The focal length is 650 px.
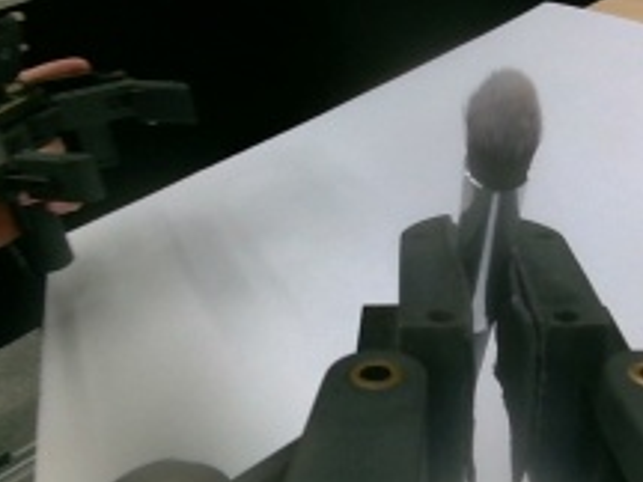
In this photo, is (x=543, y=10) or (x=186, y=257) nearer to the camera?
(x=186, y=257)

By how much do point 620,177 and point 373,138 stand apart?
0.204m

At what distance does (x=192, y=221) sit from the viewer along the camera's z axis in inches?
19.91

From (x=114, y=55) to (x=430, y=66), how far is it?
1.429 feet

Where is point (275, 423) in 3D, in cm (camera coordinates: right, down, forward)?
(-2.0, 8.6, 31.1)

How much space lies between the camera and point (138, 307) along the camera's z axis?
0.438 m

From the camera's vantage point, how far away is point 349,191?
0.451 m

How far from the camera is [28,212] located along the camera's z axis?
1.351 ft

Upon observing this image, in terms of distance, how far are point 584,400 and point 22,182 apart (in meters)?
0.310

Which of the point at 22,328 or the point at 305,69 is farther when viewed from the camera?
the point at 22,328

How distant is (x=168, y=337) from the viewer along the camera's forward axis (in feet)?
1.310

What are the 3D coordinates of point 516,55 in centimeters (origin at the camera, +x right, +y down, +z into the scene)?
(16.4, -15.7, 52.4)

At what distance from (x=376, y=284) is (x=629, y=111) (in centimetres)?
20.4

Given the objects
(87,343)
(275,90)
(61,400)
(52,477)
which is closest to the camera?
(52,477)

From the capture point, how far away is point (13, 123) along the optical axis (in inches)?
15.00

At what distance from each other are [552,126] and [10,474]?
117.6cm

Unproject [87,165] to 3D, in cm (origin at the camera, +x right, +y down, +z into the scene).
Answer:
(-10.7, -3.6, 32.1)

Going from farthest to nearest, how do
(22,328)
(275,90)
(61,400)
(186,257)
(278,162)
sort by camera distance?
(22,328) → (275,90) → (278,162) → (186,257) → (61,400)

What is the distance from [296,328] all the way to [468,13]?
2.412 ft

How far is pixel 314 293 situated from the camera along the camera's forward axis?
1.240 ft

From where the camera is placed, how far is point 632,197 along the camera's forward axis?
1.093 feet

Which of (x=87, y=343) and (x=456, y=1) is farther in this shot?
(x=456, y=1)

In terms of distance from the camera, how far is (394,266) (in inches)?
14.56
